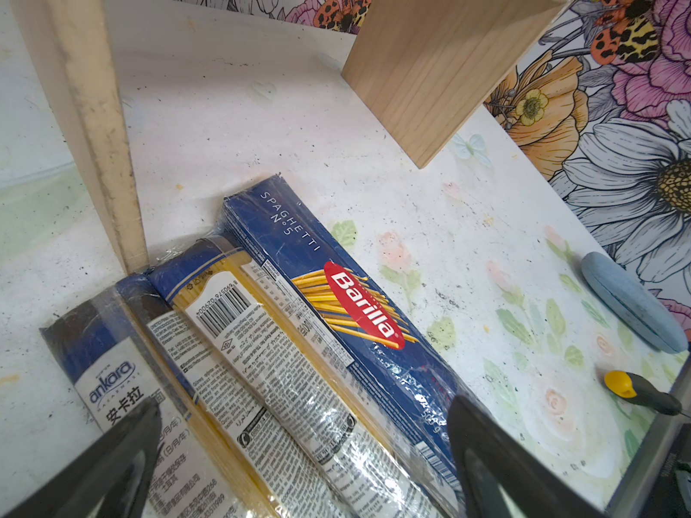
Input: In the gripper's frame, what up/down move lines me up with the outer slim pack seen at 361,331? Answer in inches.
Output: 2.4 in down
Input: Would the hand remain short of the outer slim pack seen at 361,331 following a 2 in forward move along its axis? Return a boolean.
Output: true
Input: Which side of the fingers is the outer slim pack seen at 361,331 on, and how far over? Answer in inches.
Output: 1.7 in right
